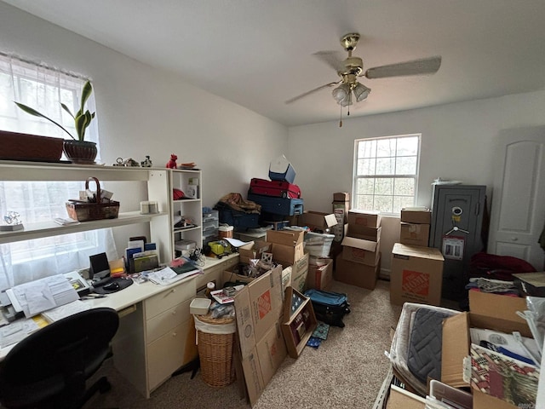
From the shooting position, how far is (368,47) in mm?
1658

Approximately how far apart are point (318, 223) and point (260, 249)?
1.25m

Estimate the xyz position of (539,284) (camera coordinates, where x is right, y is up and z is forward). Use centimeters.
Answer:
(238, -71, 193)

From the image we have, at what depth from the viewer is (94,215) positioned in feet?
4.79

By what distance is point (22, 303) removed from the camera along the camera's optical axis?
1.17m

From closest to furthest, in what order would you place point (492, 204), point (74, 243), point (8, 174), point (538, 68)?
point (8, 174) → point (74, 243) → point (538, 68) → point (492, 204)

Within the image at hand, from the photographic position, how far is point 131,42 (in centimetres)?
164

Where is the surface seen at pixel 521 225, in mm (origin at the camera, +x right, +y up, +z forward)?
(2833, -237, 2463)

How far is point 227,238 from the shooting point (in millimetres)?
2402

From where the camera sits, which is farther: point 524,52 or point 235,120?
point 235,120

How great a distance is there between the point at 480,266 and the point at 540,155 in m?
1.36

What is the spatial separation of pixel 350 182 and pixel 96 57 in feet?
11.1

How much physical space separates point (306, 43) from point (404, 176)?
2518 mm

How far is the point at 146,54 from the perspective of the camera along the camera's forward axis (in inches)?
71.2

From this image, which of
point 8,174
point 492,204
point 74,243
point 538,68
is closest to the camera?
point 8,174

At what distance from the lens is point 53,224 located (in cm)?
136

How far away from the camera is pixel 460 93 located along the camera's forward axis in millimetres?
2508

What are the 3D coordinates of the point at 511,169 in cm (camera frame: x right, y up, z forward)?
(275, 40, 249)

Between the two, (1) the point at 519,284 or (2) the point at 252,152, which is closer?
(1) the point at 519,284

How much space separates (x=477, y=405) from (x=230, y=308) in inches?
53.7

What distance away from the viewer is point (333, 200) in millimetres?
3660

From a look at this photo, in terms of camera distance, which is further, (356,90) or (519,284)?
(519,284)

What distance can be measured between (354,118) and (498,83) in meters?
1.60
